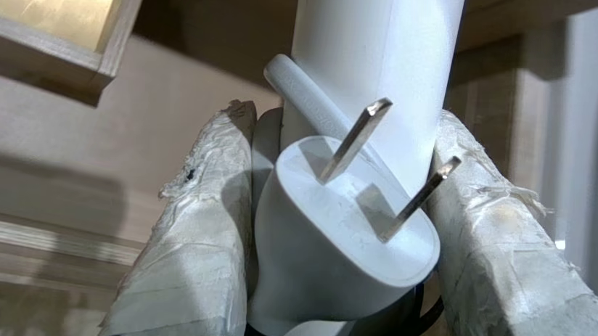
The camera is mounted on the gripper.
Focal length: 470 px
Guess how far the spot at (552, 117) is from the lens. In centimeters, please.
50.1 centimeters
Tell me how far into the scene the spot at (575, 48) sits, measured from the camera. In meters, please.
0.518 meters
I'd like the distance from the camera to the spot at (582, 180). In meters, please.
0.507 meters
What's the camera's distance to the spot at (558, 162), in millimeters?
487 millimeters
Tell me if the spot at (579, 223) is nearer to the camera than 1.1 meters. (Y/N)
Y
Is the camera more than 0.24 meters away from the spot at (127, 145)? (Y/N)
Y
